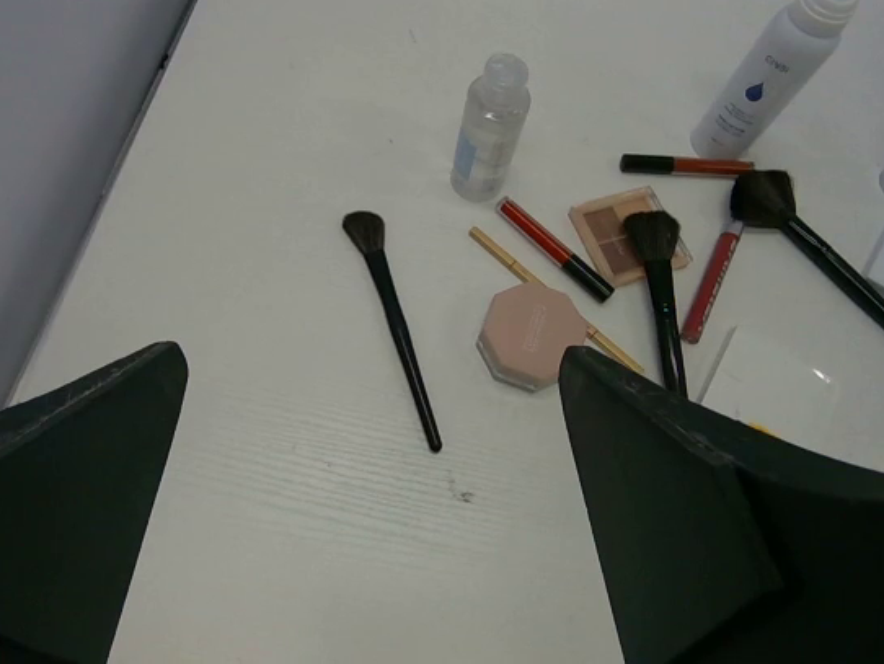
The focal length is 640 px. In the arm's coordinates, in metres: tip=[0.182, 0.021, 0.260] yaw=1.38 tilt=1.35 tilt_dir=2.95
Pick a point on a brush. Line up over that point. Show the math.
Brush: pixel (400, 346)
Going straight down, the gripper lands at: (369, 506)
Error right in the picture ≈ 0.017 m
Error up in the picture ≈ 0.098 m
Picture right, in the arm's axes = (cos(yaw), sin(yaw)) = (cos(1.38), sin(1.38)) = (0.190, 0.982)
Picture up, in the arm's axes = (-sin(yaw), cos(yaw)) = (-0.982, 0.190)
Move = error right × picture right + error up × picture up = 0.017 × (0.190, 0.982) + 0.098 × (-0.982, 0.190) = (-0.093, 0.035) m
Goal = tip + move = (0.182, 0.021) + (-0.093, 0.035) = (0.089, 0.056) m
Length of the move = √((-0.093)² + 0.035²) = 0.099 m
Lined up before moving (within 0.02 m)? 0.099 ≥ 0.02, so no
